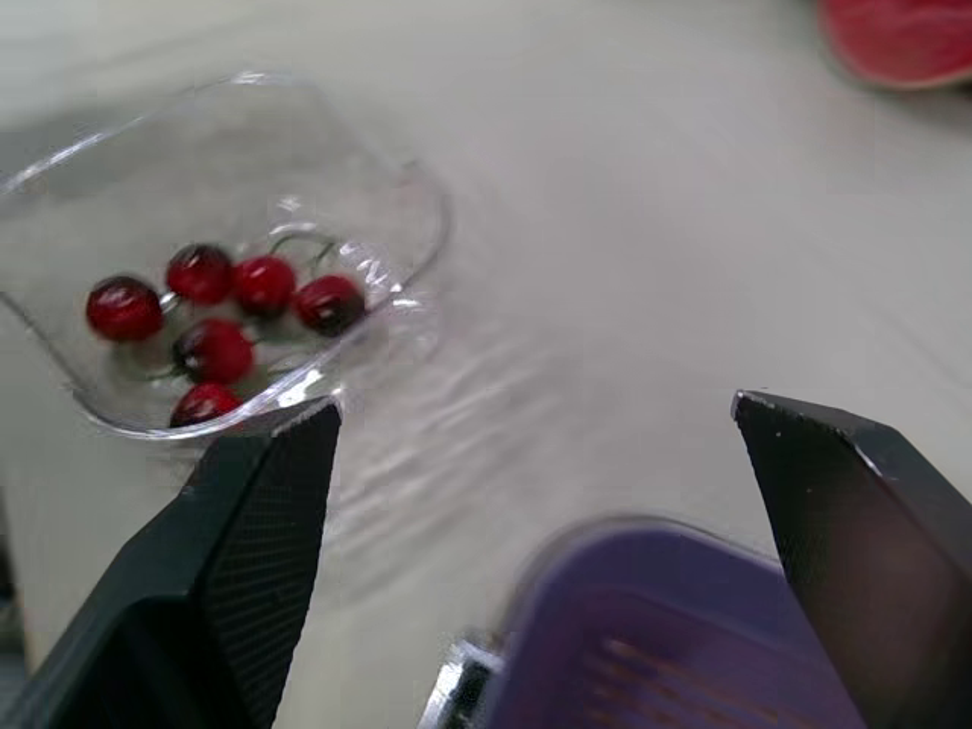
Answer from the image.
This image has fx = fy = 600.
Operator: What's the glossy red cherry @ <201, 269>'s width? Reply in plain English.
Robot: A grasp on the glossy red cherry @ <201, 269> requires a jaw opening of about 3 cm.
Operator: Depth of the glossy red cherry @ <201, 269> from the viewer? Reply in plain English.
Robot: Looking through the camera, the glossy red cherry @ <201, 269> is about 28 cm away.
